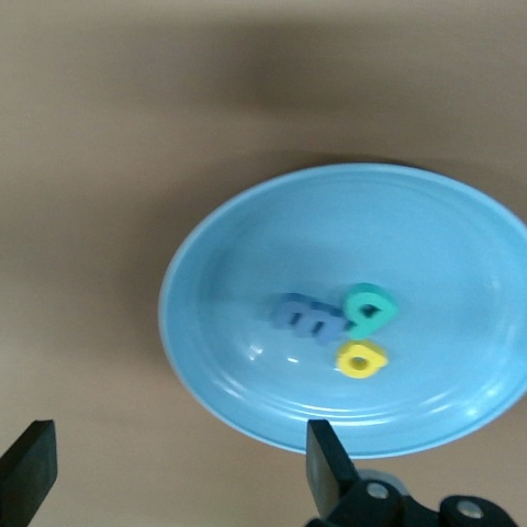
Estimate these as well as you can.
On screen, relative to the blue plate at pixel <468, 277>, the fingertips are lower.
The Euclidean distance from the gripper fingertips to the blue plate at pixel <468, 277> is 15.5 centimeters.
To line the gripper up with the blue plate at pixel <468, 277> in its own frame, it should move 13.7 centimeters to the right and 5.4 centimeters up.
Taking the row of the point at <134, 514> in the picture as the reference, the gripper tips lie above it.
